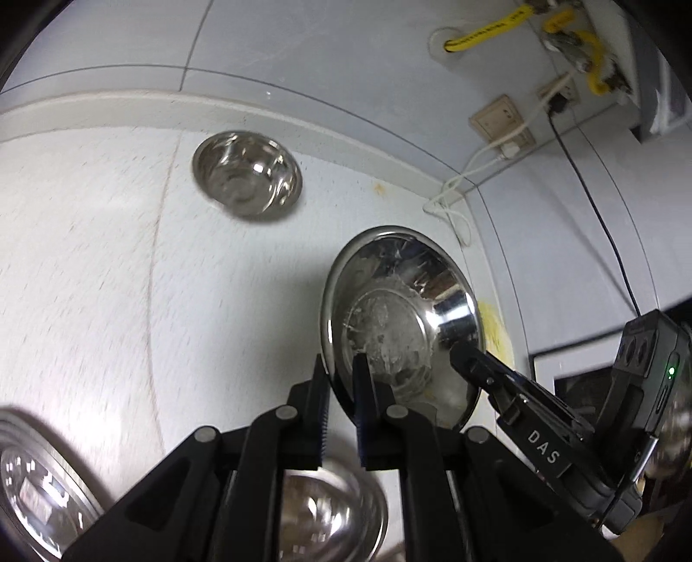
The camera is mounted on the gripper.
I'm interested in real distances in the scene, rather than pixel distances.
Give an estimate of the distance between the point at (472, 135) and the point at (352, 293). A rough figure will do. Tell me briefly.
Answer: I'd say 16 in.
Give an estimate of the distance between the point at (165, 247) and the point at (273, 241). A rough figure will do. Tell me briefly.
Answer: I'd say 5 in.
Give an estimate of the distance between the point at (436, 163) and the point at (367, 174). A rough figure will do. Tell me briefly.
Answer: I'd say 5 in.
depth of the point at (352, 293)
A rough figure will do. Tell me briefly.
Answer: I'd say 6 in.
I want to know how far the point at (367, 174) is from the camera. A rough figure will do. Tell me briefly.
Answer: About 16 in.
